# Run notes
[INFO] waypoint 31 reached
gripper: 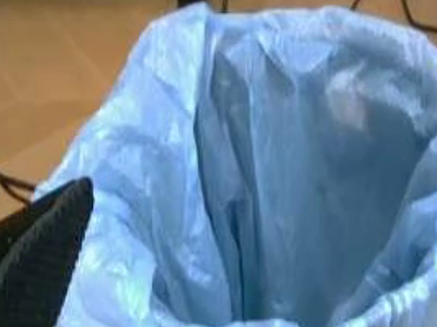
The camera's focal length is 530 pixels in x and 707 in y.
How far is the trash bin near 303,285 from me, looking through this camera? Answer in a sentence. By my estimate, the trash bin near 303,285 is 0.408 m from the camera.
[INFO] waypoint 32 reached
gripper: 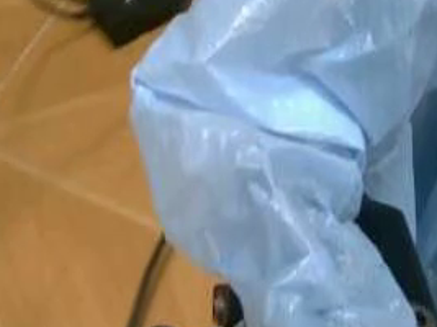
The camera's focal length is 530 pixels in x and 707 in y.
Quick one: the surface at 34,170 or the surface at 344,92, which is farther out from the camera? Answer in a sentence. Of the surface at 344,92 and the surface at 34,170, the camera is farther from the surface at 34,170.
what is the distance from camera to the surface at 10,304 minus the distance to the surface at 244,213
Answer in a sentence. In this image, the surface at 10,304 is behind the surface at 244,213 by roughly 0.334 m.
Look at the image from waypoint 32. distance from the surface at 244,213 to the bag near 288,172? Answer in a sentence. The segment joining the surface at 244,213 and the bag near 288,172 has a length of 0.009 m.
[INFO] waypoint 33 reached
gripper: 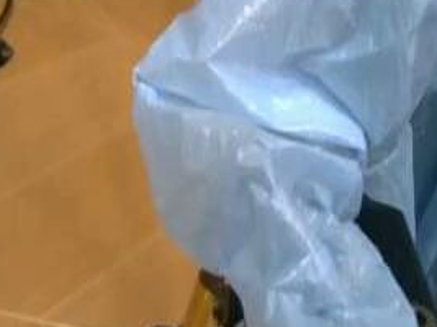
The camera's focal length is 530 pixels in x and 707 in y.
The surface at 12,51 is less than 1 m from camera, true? Yes.
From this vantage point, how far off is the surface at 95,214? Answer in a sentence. The estimated depth of the surface at 95,214 from the camera is 0.686 m.
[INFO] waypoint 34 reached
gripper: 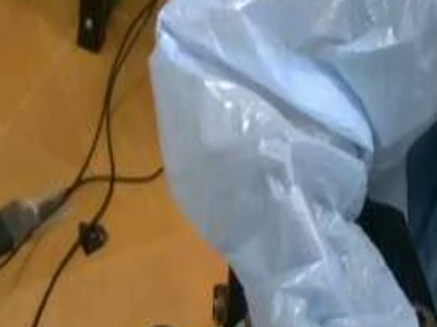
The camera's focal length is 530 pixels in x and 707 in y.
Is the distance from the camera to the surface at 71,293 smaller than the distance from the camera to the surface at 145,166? Yes.
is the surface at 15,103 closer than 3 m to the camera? Yes.
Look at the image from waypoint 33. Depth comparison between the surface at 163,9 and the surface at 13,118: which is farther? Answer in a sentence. Ranking the surface at 163,9 and the surface at 13,118 by depth, the farther comes out as the surface at 163,9.
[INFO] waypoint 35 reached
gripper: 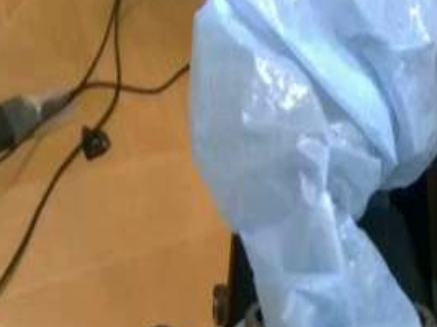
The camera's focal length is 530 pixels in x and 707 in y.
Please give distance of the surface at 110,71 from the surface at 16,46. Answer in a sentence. Taking depth into account, the surface at 110,71 and the surface at 16,46 are 0.168 m apart.
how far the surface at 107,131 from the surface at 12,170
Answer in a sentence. The surface at 107,131 and the surface at 12,170 are 0.170 m apart.
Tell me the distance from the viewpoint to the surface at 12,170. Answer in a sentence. In camera coordinates, the surface at 12,170 has a depth of 0.904 m.
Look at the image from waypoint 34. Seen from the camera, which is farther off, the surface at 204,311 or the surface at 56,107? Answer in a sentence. Of the surface at 204,311 and the surface at 56,107, the more distant from the viewpoint is the surface at 56,107.
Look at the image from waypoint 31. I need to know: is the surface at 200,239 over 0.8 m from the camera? No.
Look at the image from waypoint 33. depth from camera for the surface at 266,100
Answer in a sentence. The surface at 266,100 sits 0.089 m from the camera.
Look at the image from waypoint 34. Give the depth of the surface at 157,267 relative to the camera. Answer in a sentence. Looking through the camera, the surface at 157,267 is about 0.980 m away.
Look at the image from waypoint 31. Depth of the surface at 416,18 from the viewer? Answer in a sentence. Measured from the camera, the surface at 416,18 is 0.915 m away.
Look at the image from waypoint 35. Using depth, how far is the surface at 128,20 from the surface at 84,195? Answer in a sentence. Measured point to point, the surface at 128,20 and the surface at 84,195 are 0.334 m apart.
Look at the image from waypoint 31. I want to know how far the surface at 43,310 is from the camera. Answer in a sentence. The distance from the camera to the surface at 43,310 is 0.111 m.
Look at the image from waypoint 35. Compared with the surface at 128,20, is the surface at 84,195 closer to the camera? Yes.
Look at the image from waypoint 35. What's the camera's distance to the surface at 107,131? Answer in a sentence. The estimated depth of the surface at 107,131 from the camera is 0.989 m.
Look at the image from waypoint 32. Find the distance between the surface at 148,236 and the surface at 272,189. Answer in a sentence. The distance of the surface at 148,236 from the surface at 272,189 is about 0.386 m.
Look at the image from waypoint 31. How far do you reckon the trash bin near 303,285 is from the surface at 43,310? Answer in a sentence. The straight-line distance between the trash bin near 303,285 and the surface at 43,310 is 0.319 m.
